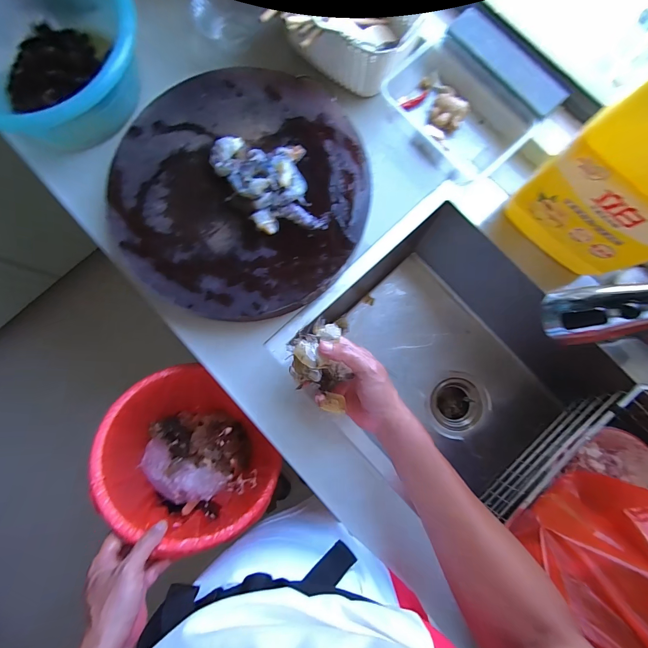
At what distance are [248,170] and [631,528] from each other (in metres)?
0.687

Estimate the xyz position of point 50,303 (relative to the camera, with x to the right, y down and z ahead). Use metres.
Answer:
(-1.259, -0.095, 1.490)

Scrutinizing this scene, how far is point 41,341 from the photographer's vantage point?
149.0 centimetres

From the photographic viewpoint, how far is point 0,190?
102.3cm

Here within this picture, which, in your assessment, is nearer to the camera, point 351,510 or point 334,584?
point 334,584

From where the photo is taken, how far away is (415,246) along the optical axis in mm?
690

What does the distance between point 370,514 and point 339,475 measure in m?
0.074

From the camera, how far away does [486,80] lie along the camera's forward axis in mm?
504

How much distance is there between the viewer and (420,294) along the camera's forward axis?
0.716 metres

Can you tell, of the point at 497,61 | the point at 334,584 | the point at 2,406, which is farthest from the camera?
the point at 2,406

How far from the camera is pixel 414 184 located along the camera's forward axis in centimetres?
56.3

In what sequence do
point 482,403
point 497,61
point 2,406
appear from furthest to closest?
point 2,406 > point 482,403 > point 497,61

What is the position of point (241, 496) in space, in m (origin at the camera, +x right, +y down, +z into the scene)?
(-0.140, 0.291, 0.544)

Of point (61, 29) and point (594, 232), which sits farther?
point (61, 29)

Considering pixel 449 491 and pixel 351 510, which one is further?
pixel 351 510

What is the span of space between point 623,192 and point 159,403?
0.754 metres

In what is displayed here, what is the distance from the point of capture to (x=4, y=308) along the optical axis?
1455 mm

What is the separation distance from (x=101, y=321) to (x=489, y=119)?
5.979 ft

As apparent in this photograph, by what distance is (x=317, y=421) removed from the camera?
19.22 inches

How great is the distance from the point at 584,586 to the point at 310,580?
344 mm

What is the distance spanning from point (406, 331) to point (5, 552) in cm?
182.3

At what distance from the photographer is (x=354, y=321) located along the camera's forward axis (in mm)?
689

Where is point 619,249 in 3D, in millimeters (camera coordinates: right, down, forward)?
(378, -95, 413)
